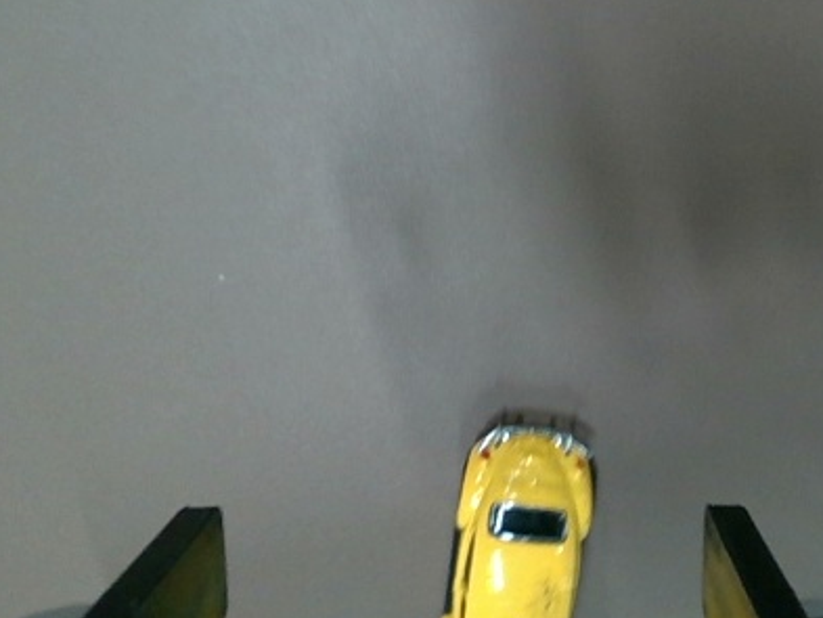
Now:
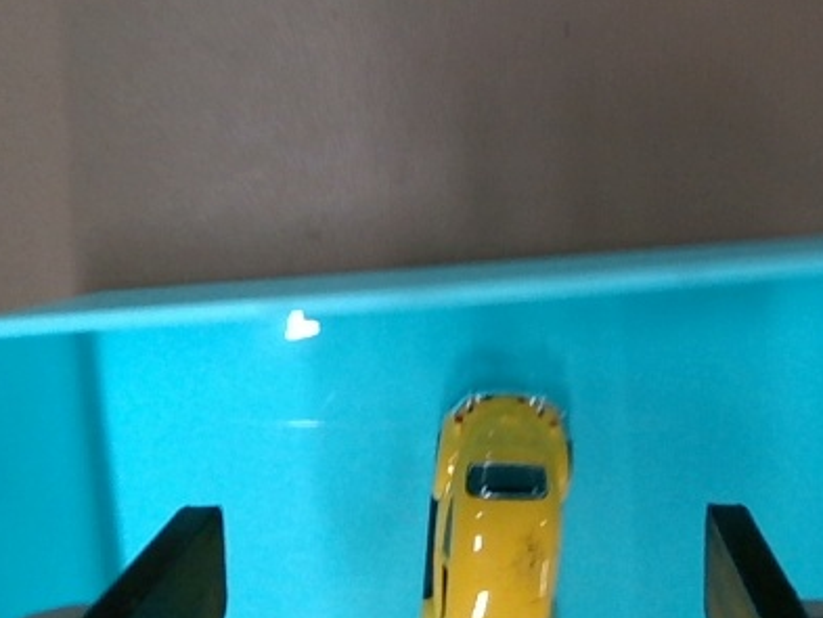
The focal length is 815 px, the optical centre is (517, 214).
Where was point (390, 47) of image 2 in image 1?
[403, 570]
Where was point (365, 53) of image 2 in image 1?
[381, 579]
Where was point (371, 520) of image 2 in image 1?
out of view
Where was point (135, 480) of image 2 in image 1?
out of view
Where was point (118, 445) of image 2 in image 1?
out of view
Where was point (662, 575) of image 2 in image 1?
out of view
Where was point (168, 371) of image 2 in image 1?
out of view
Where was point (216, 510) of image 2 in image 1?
on the gripper
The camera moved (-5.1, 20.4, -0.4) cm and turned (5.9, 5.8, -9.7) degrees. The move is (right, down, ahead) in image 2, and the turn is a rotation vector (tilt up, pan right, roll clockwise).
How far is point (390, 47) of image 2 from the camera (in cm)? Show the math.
Match in image 1: (403, 570)
Lens distortion: small
Corrected for the turn = (403, 570) rotated by (-5.9, -5.8, 9.7) degrees = (238, 651)
Disparity in y = 651 - 47 = 604 px
Pixels from centre = 651 - 214 = 437 px
Depth = (focal length * move down - pixels from centre * move ahead) / disparity = (815 * 20.4 - 437 * (-0.4)) / 604 = (16626 - (-174.8)) / 604 = 16800.8 / 604 = 27.8 cm
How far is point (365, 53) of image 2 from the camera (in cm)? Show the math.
Match in image 1: (381, 579)
Lens distortion: small
Corrected for the turn = (381, 579) rotated by (-5.9, -5.8, 9.7) degrees = (212, 658)
Disparity in y = 658 - 53 = 605 px
Pixels from centre = 658 - 214 = 444 px
Depth = (focal length * move down - pixels from centre * move ahead) / disparity = (815 * 20.4 - 444 * (-0.4)) / 605 = (16626 - (-177.6)) / 605 = 16803.6 / 605 = 27.8 cm
